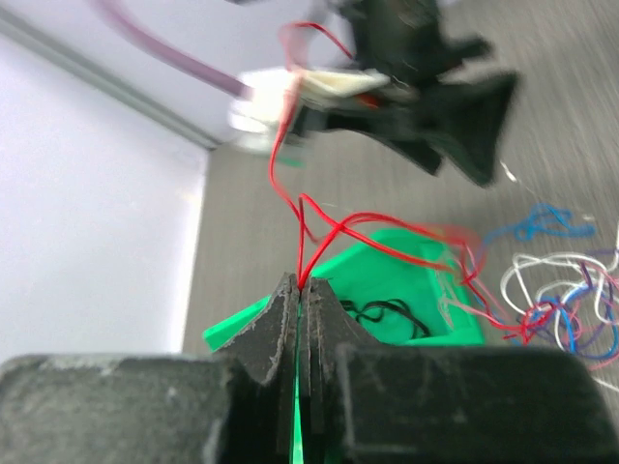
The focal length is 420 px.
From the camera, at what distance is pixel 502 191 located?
419 millimetres

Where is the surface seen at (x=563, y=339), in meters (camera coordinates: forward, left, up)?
(0.340, -0.210, -0.089)

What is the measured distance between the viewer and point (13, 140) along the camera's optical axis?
2.066 ft

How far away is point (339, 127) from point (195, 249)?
1.857 ft

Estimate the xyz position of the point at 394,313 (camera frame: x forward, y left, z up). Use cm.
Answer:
(44.8, -9.1, -8.8)

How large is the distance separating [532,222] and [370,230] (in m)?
0.184

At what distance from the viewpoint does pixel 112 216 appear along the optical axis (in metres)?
0.713

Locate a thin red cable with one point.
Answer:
(331,237)

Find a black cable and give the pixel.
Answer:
[382,311]

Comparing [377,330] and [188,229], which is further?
[188,229]

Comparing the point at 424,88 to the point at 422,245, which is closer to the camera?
the point at 424,88

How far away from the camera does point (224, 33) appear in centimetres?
66.9

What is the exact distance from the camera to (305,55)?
0.691 meters

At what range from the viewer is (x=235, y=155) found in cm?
80.5

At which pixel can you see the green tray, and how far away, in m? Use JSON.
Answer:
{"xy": [389, 262], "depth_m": 0.435}

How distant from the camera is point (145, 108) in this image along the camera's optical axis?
31.53 inches

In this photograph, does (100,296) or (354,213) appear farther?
(100,296)

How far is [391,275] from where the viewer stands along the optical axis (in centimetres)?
46.2

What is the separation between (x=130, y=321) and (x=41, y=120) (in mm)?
352

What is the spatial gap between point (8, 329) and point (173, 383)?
669 mm
